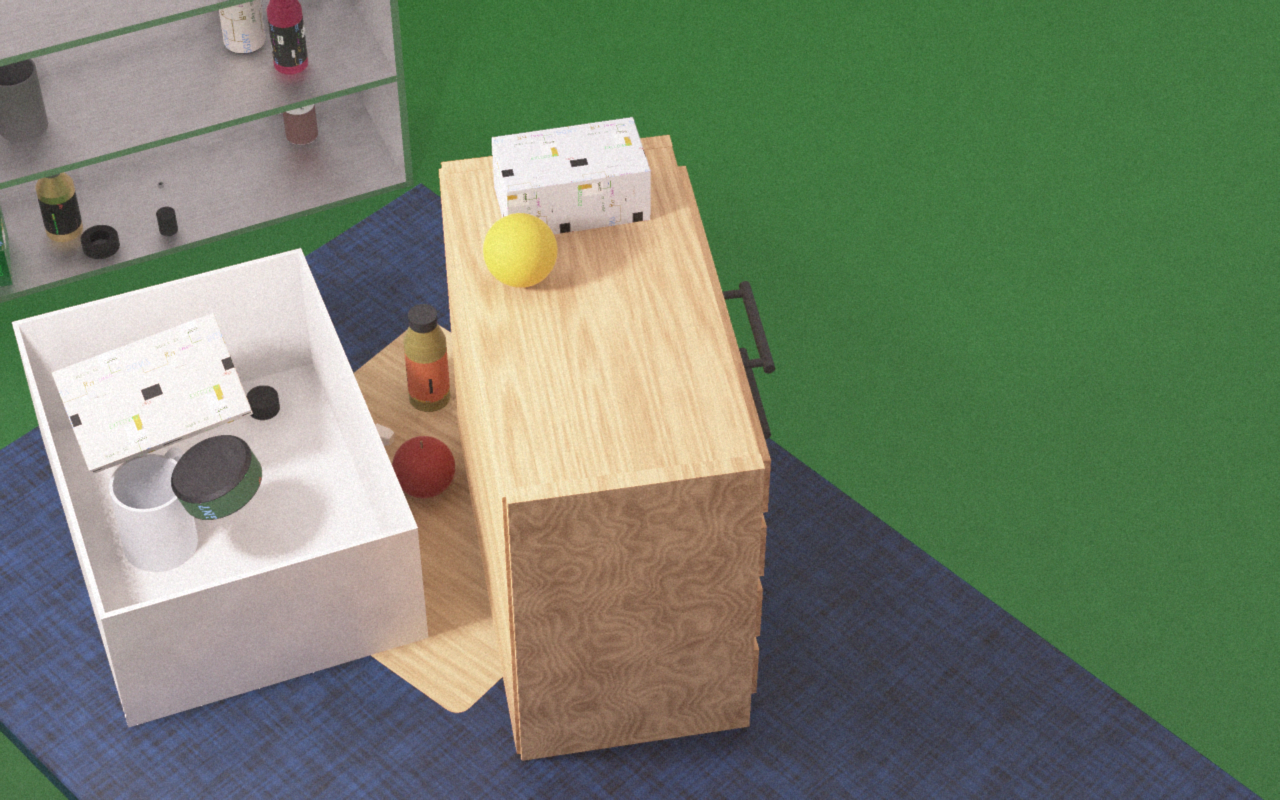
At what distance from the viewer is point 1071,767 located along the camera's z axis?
2369 millimetres

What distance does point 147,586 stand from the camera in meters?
2.508

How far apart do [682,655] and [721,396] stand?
0.875 feet

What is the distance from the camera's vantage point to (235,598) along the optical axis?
2.320 m

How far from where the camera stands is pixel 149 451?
8.196ft

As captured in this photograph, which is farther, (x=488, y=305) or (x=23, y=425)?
(x=23, y=425)

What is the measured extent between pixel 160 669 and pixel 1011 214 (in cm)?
206.7

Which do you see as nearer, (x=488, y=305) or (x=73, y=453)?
(x=488, y=305)

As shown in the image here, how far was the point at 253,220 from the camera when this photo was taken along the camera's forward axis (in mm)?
4014

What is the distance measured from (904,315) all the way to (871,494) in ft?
1.217

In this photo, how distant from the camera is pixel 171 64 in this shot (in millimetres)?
3928

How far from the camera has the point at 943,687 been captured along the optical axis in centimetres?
243.1

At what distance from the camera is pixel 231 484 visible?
2411 millimetres

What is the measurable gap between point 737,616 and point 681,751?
0.606 ft

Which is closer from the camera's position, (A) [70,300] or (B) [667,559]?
(B) [667,559]

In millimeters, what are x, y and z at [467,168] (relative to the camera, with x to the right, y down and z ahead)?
(-163, -219, 2373)

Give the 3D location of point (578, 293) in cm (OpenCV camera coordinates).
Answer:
(-5.5, -9.6, 226.1)
